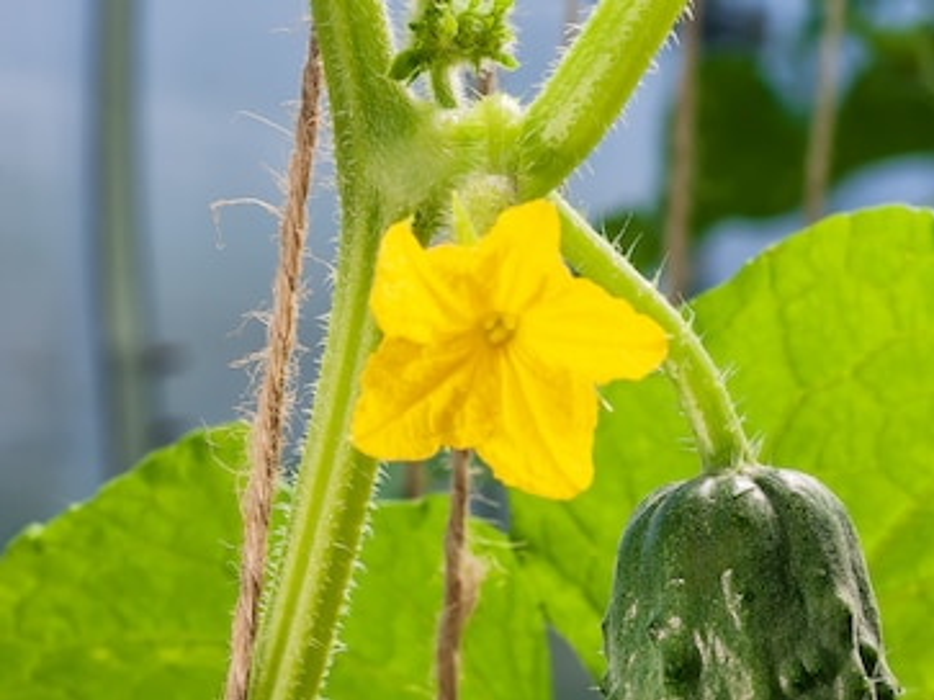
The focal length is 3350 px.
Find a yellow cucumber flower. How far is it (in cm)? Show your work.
Position in the image: (497, 353)
Opposite edges: (384, 338), (657, 366)
Apparent size = sqrt((657 - 384)**2 + (366 - 338)**2) = 274 px
Physical size ~ 3.2 cm
Distance from the camera = focal length * physical size / apparent size = 3350 * 3.2 / 274 = 39.1 cm
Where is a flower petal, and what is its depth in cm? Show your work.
Position in the image: (541, 431)
Opposite edges: (513, 343), (554, 497)
Apparent size = sqrt((554 - 513)**2 + (497 - 343)**2) = 159 px
Physical size ~ 1.9 cm
Distance from the camera = focal length * physical size / apparent size = 3350 * 1.9 / 159 = 40.0 cm
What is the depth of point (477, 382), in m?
0.394
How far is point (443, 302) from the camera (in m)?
0.387
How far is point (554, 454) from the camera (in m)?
0.395
